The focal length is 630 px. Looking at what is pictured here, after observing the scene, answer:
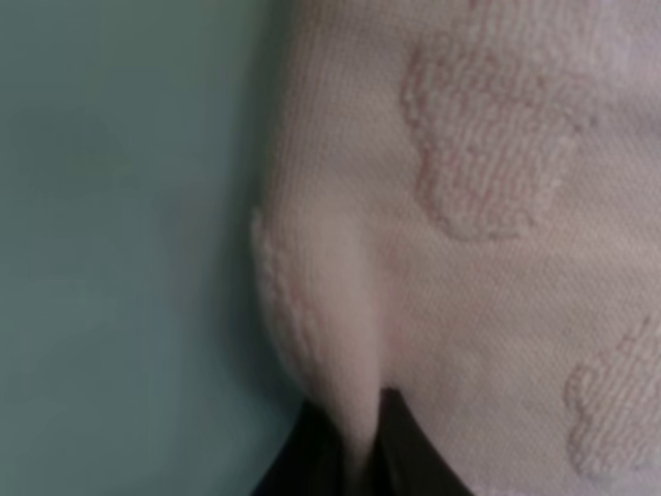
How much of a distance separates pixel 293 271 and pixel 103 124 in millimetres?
37

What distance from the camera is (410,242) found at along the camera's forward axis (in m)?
0.103

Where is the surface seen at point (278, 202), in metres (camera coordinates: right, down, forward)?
(-0.009, -0.008, 0.099)

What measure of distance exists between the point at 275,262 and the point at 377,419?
0.029 metres

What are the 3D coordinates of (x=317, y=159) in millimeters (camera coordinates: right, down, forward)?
(-2, -14, 97)

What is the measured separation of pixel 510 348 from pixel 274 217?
1.80 inches

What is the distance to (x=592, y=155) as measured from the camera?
9.9cm

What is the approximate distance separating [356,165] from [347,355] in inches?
1.17

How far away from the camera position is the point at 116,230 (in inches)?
4.11

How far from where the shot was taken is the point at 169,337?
112 mm

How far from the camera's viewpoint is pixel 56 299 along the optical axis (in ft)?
0.355

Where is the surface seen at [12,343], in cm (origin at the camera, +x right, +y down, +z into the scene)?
(-5.6, 1.6, 11.1)

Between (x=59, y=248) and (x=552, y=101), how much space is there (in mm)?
82

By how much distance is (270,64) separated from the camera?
0.096 metres

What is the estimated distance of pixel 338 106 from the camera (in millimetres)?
95

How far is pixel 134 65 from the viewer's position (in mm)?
95

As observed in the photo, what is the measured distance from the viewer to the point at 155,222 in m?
0.104

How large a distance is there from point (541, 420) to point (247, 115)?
0.072 metres
